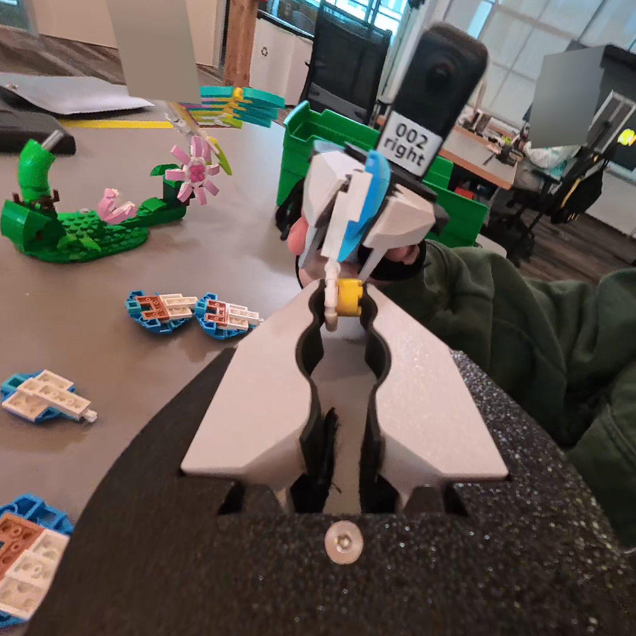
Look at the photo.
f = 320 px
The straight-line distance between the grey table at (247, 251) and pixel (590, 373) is 347 millimetres.
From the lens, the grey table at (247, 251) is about 353 millimetres away.
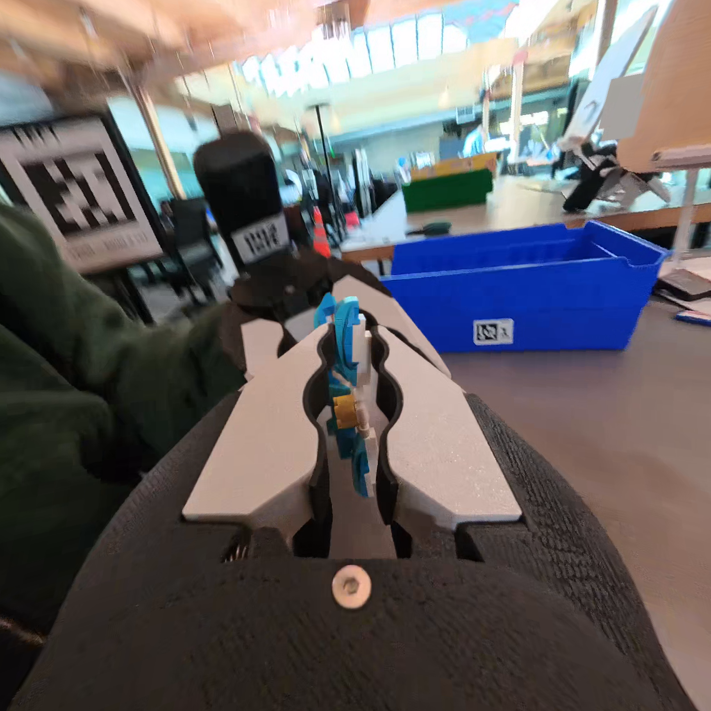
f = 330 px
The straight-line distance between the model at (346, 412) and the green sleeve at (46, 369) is 261 millimetres.
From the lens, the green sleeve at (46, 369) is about 258 millimetres away.
